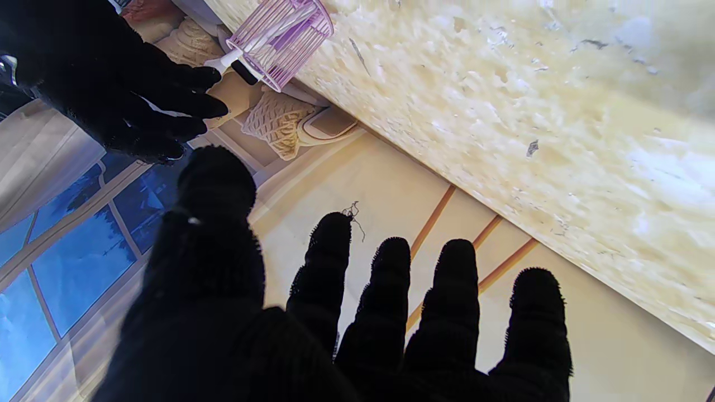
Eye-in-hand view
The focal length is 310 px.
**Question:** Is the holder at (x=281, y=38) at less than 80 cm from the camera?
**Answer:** Yes

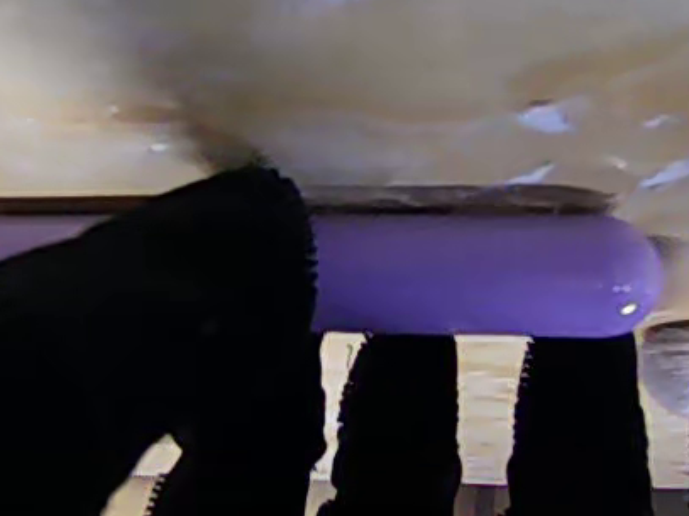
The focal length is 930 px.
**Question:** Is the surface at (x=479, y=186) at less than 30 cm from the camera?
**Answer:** Yes

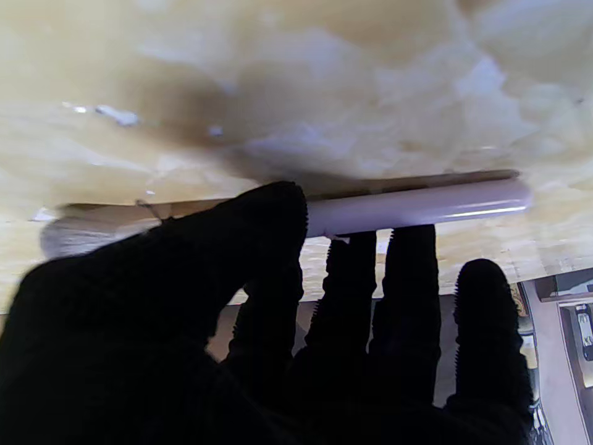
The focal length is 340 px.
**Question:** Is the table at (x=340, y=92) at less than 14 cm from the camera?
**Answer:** Yes

